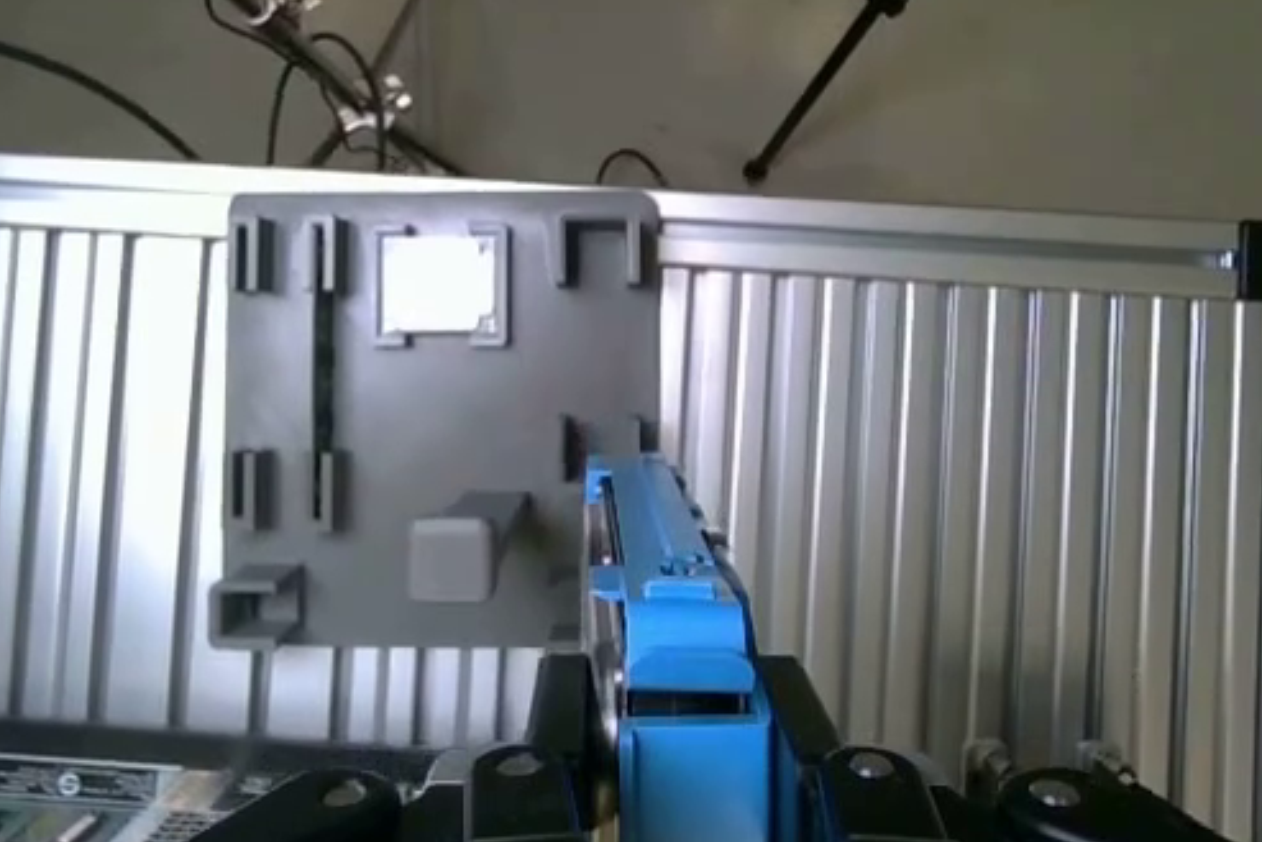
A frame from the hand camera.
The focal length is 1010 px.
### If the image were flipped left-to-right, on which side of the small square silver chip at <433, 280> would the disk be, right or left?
left

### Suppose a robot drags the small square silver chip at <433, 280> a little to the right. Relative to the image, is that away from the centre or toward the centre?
toward the centre

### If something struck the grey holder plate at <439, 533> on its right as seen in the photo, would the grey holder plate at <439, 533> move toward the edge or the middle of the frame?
the edge

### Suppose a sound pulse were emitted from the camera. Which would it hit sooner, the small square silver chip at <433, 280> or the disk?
the disk

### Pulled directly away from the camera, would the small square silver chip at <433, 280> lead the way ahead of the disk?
yes

